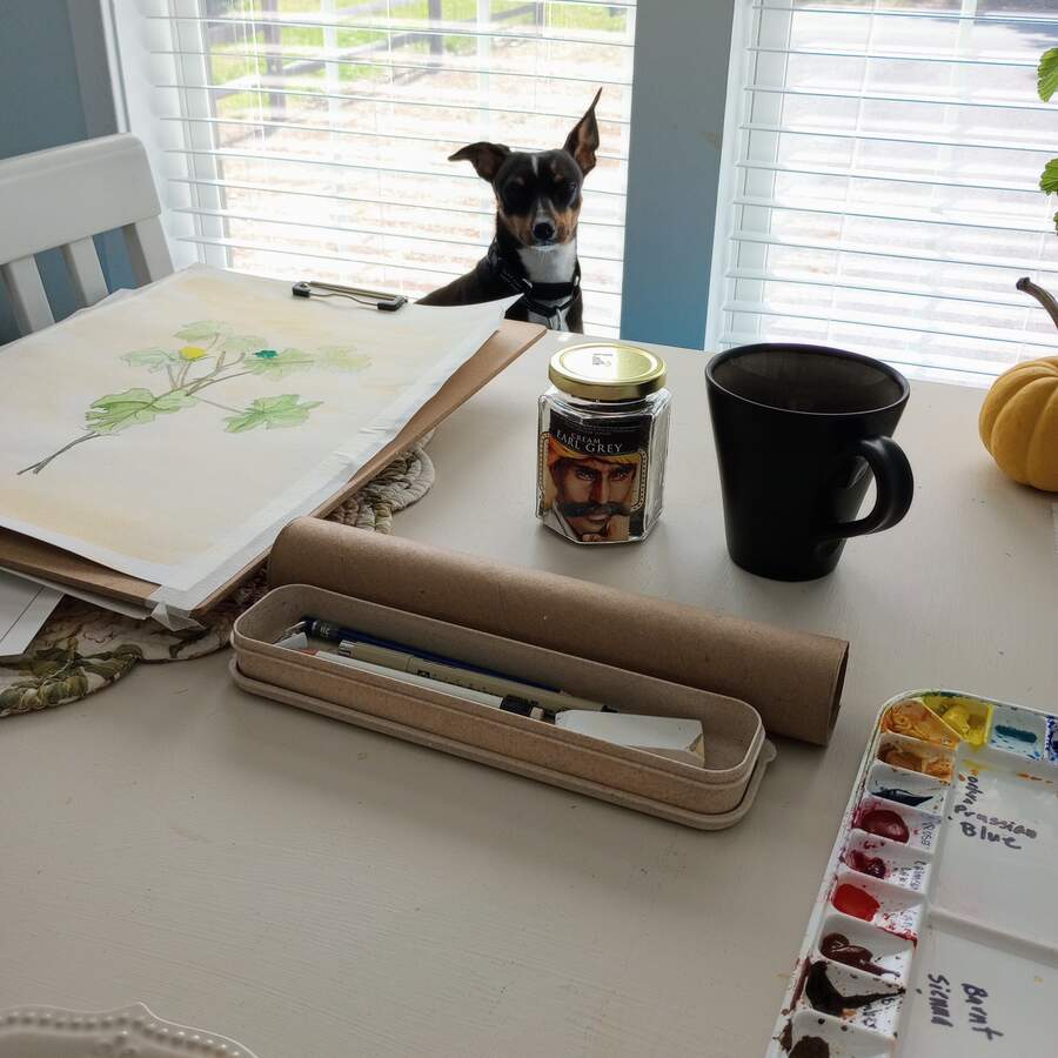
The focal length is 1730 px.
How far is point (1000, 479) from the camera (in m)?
1.041
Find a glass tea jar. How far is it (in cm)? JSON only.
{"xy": [602, 443], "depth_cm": 90.9}
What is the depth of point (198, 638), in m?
0.864
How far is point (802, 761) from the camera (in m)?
0.797
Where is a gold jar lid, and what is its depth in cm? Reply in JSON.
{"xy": [607, 372], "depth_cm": 91.1}
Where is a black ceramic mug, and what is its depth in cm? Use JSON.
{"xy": [804, 454], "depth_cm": 86.4}
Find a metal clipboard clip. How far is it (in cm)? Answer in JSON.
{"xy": [350, 294], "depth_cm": 119.9}
